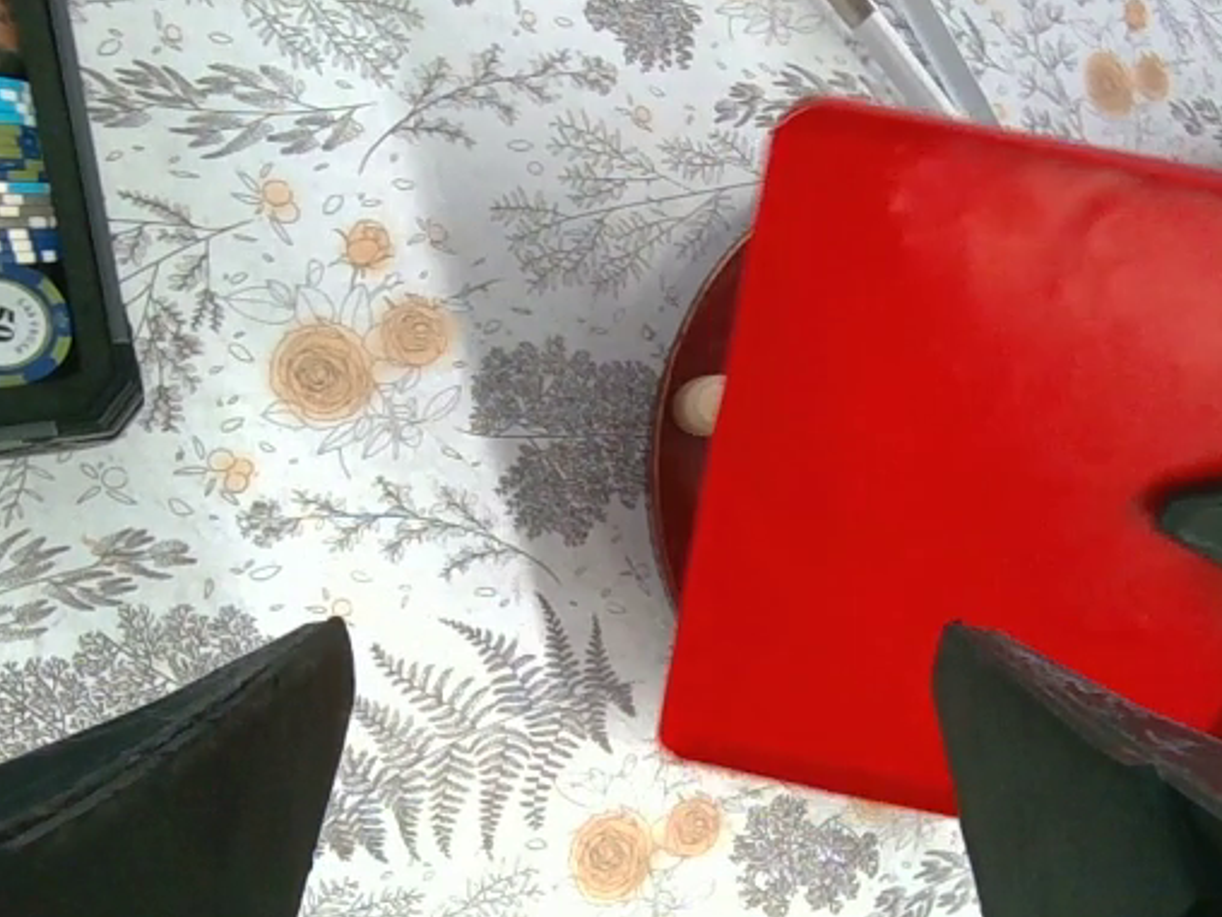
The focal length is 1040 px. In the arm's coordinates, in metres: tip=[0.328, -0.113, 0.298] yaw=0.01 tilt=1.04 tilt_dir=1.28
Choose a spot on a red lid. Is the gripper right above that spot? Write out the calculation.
Red lid: at (1062, 328)
Going straight down, the gripper lands at: (326, 629)
Offset right in the image: about 0.154 m
Offset up in the image: about 0.082 m
Image right, in the arm's axes = (cos(yaw), sin(yaw)) = (cos(0.01), sin(0.01)) = (1.000, 0.010)
Image up, in the arm's axes = (-sin(yaw), cos(yaw)) = (-0.010, 1.000)
Move = offset right * image right + offset up * image up = 0.154 * (1.000, 0.010) + 0.082 * (-0.010, 1.000) = (0.153, 0.084) m
Target = tip + move = (0.328, -0.113) + (0.153, 0.084) = (0.481, -0.029) m
Distance to move = sqrt(0.153^2 + 0.084^2) = 0.175 m
Lined up (within 0.02 m)? 0.175 >= 0.02, so no
